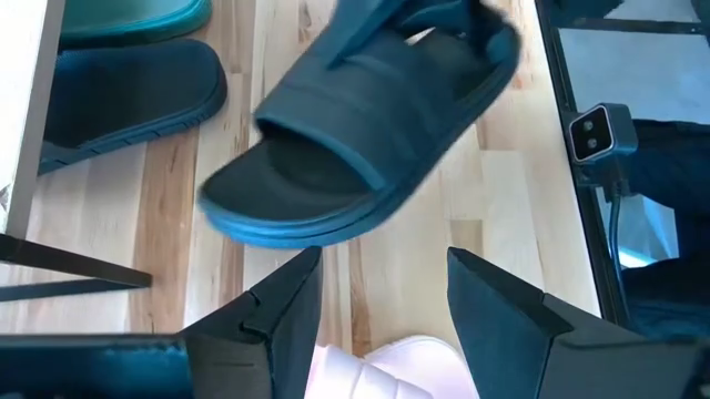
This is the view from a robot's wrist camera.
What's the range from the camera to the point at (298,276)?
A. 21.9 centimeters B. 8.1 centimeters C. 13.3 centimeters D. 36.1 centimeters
B
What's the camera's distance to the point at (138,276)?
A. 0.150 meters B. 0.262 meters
B
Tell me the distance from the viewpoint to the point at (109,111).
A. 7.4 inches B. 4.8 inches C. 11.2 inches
C
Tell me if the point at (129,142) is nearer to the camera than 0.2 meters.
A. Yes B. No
B
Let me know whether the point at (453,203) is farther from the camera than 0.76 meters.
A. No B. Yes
A
